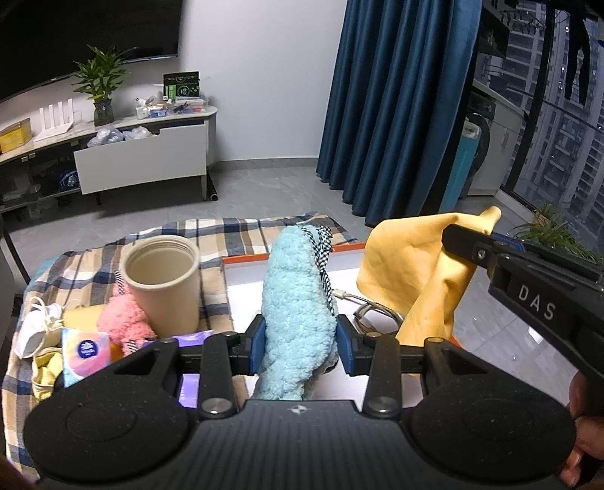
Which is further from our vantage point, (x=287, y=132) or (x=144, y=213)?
(x=287, y=132)

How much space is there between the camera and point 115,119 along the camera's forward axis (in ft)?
3.263

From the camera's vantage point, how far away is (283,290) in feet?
0.446

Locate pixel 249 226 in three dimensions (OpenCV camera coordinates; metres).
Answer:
(-0.090, -0.055, 0.486)

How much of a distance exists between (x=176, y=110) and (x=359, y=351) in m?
1.305

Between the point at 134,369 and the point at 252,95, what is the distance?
1.608m

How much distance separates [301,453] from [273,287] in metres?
0.099

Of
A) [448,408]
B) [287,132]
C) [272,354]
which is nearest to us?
[448,408]

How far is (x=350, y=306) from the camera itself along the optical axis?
35.6cm

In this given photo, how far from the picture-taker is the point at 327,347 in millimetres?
120

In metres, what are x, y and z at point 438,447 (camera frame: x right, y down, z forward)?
(0.028, 0.039, 0.042)

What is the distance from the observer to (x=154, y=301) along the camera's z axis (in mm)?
237

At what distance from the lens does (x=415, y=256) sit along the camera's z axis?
0.193m

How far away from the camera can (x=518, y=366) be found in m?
0.702

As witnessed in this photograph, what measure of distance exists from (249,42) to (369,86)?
2.251ft

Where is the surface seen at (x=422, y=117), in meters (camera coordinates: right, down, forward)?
(0.447, -0.513, 0.861)

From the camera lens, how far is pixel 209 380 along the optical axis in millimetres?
69

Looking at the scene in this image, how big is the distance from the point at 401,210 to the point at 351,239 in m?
0.712

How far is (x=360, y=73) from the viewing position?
1.143 m

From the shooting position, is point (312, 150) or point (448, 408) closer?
point (448, 408)

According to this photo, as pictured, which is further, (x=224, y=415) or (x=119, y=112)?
(x=119, y=112)

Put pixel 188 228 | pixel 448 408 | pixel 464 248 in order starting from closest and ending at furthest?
pixel 448 408
pixel 464 248
pixel 188 228

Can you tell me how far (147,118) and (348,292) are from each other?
3.645 feet
